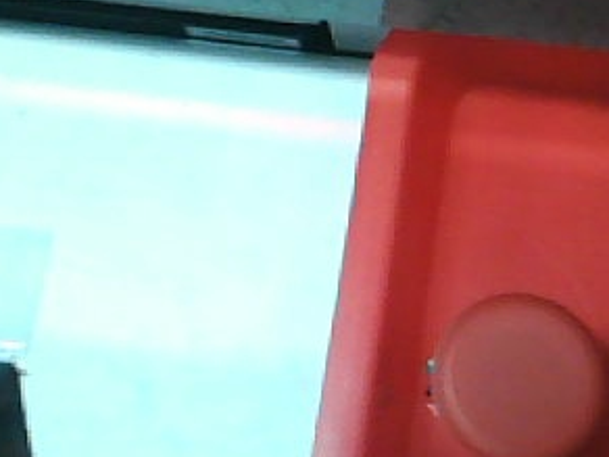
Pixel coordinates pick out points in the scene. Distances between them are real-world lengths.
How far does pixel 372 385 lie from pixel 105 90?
0.449 ft

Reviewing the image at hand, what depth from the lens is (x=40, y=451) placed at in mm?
316

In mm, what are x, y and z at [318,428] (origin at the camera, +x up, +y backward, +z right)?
(-53, -277, 4)

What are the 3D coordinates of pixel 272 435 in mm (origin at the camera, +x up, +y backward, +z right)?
(-60, -308, -9)

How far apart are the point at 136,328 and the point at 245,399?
4.1cm

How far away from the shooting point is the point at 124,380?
319mm

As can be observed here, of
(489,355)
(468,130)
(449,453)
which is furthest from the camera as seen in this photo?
(468,130)

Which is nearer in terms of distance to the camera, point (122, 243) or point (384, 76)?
point (384, 76)

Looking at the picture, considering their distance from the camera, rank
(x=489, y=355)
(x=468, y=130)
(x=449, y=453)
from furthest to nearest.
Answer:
(x=468, y=130), (x=449, y=453), (x=489, y=355)

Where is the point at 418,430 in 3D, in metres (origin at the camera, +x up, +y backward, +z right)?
(-0.058, -0.300, 0.033)

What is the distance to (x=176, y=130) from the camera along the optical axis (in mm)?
336

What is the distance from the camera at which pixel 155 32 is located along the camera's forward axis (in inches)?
13.75

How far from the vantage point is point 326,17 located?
0.908ft

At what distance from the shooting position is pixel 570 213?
1.021 feet

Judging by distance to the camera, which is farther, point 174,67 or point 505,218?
point 174,67

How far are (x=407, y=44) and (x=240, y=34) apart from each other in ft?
0.223

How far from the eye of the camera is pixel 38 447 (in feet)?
1.040

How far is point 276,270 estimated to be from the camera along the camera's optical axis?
32.1cm

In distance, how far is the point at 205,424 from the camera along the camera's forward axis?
312mm

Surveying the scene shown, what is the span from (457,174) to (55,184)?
0.425ft

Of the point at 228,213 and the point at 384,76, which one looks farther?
the point at 228,213

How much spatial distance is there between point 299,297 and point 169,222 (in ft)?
0.159

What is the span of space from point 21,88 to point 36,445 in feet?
0.379
